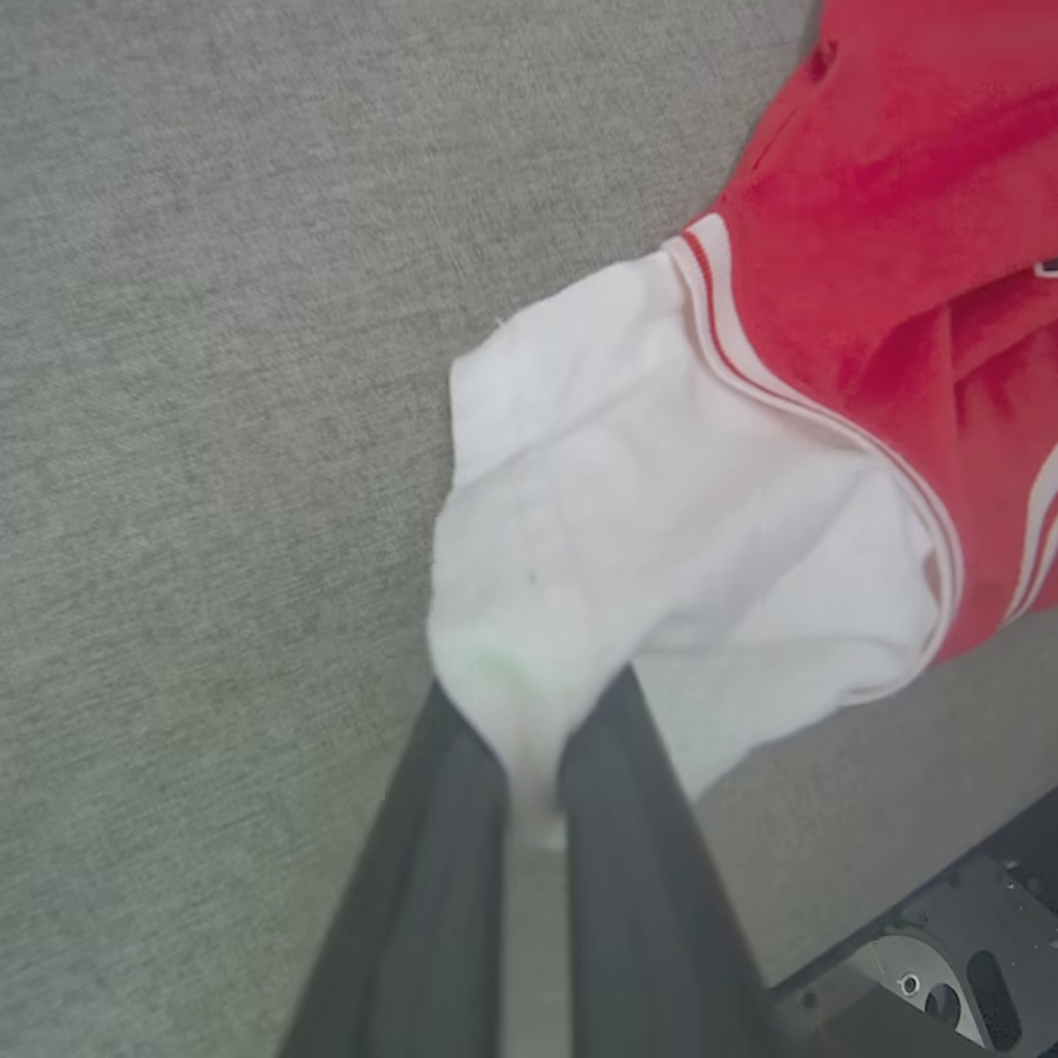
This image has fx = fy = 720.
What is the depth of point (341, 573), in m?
0.144
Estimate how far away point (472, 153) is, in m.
0.162
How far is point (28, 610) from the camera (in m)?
0.128
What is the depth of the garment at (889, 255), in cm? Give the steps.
Real size ≈ 15.7 cm
Endpoints: (803, 62), (1045, 604)
Size in the image = √((1045 − 803)² + (604 − 62)²) = 594 px
Depth = focal length × real size ÷ size in the image = 720 × 15.7 ÷ 594 = 19.0 cm
